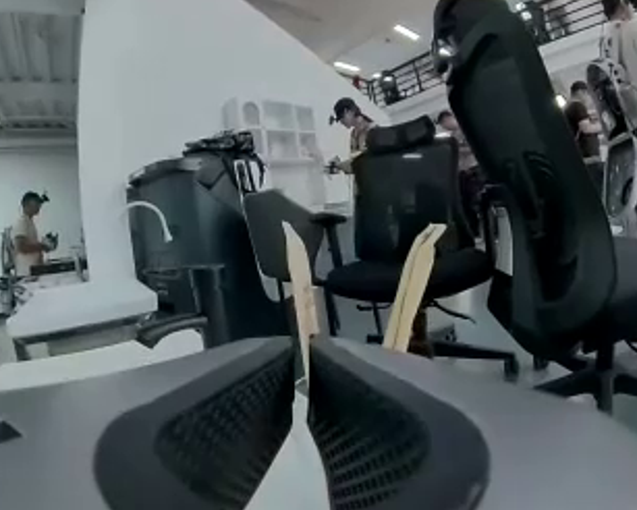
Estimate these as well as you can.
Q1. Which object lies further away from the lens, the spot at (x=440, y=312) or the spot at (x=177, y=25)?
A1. spot at (x=177, y=25)

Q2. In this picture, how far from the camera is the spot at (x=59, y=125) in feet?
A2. 11

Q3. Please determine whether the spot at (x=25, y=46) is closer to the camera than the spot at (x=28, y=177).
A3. yes

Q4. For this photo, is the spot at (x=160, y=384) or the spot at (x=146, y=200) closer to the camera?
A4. spot at (x=160, y=384)

